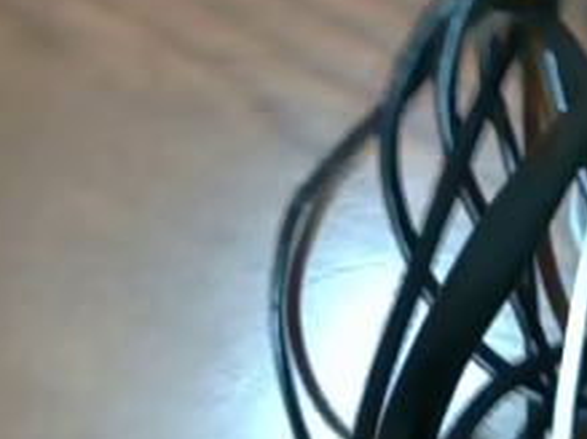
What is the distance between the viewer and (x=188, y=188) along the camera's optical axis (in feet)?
0.859

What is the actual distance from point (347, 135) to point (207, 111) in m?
0.043

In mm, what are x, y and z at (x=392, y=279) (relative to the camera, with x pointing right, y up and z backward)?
(28, -17, -240)

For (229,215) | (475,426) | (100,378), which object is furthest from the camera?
(100,378)

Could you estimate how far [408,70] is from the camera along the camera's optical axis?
220 millimetres

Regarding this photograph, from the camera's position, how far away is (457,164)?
0.683ft

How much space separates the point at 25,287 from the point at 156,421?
6.3cm

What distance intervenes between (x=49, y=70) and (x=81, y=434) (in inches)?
4.86

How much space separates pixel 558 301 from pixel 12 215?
7.01 inches

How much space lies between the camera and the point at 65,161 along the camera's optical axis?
27.9 centimetres

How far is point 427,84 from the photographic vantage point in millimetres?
223

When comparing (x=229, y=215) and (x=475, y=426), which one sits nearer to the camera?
(x=475, y=426)

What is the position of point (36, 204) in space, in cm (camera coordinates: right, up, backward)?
(-8.2, 0.4, -28.8)

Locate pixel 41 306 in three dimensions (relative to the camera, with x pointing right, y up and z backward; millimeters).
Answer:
(-84, -29, -297)

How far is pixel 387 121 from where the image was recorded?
22.6 centimetres

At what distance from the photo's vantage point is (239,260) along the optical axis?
0.853ft

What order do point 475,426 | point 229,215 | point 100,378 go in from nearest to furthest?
point 475,426 → point 229,215 → point 100,378

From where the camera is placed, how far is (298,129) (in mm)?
242

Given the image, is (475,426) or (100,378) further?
(100,378)

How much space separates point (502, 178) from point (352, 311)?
0.059m

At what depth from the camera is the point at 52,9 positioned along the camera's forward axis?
0.268 metres

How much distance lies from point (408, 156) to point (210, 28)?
6.7 centimetres

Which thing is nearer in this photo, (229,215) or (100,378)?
(229,215)
